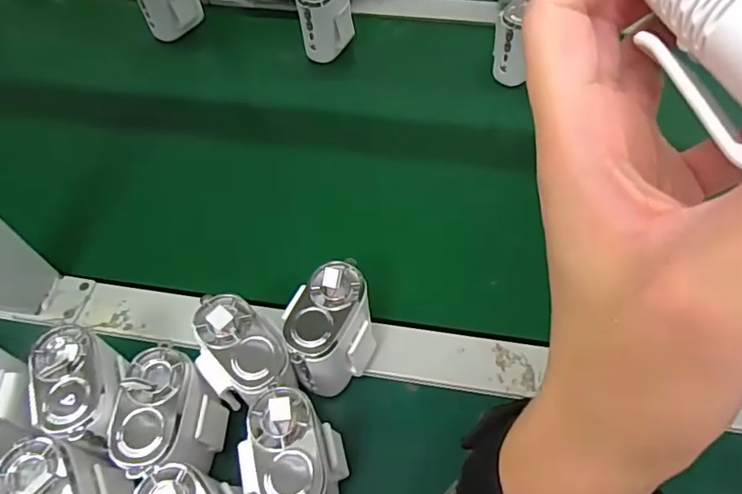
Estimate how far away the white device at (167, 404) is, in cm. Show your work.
Edge pixels: (144, 350), (143, 475)
True size ≈ 8.0 cm
Size in pixels = sqrt((144 - 143)^2 + (475 - 350)^2) = 125 px
Focal length ≈ 540 px
Depth = focal length * true size / size in pixels = 540 * 8.0 / 125 = 34.6 cm
